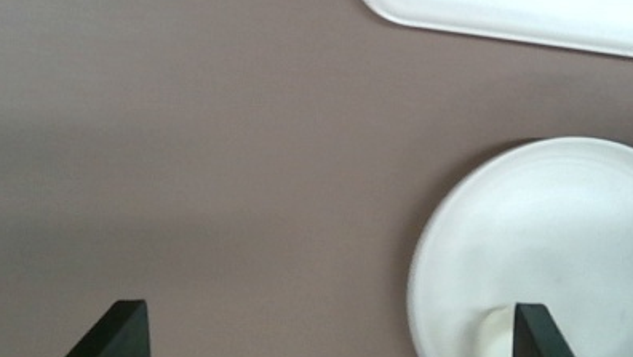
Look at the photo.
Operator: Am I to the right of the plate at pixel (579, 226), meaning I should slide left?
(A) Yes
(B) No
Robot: B
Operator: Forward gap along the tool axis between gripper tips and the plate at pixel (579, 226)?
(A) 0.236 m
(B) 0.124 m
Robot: A
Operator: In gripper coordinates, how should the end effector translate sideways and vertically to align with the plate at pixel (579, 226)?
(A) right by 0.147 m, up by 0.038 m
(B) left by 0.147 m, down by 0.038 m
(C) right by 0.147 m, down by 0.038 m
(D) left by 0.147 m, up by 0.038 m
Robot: C
